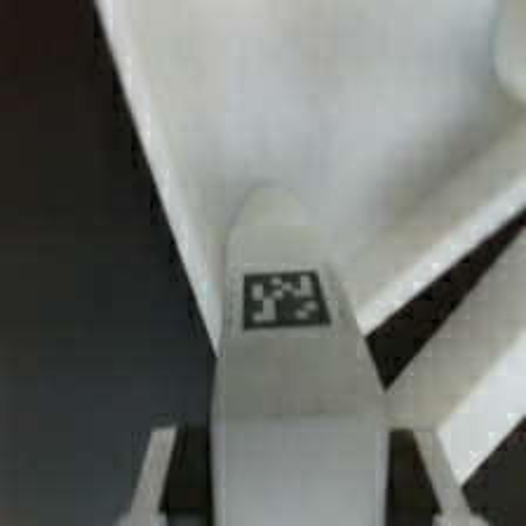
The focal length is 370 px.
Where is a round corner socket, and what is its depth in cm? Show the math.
Location: (266, 205)
Opposite edges: (243, 205), (299, 205)
Size in the image = 299 - 243 = 56 px
Physical size ≈ 2.3 cm
Depth = focal length · physical size / size in the image = 370 · 2.3 / 56 = 15.2 cm
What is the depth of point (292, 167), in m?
0.152
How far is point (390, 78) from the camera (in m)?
0.148
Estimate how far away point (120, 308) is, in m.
0.159
